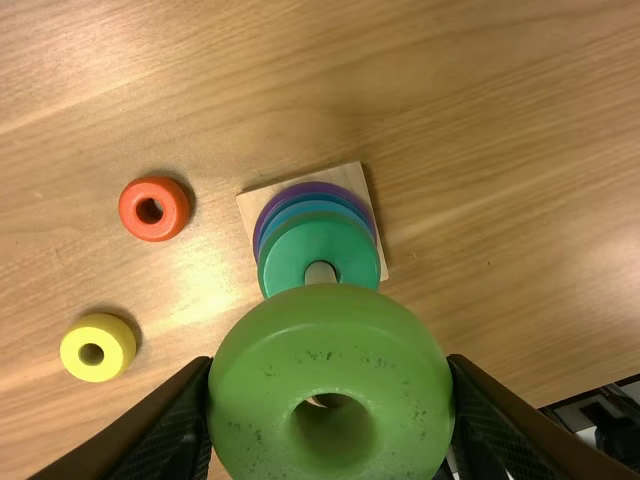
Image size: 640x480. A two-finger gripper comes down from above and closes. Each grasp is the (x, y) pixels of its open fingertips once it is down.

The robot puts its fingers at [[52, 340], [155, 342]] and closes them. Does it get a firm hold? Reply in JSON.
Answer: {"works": true}

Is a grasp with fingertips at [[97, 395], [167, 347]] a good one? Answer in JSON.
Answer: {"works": false, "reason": "slips"}

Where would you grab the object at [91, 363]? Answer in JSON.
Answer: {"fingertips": [[64, 310], [142, 371]]}

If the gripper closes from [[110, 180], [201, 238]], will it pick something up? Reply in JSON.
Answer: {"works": true}

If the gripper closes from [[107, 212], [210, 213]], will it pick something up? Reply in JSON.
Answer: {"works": true}

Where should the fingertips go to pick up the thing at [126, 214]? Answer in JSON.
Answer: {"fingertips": [[134, 162], [181, 249]]}

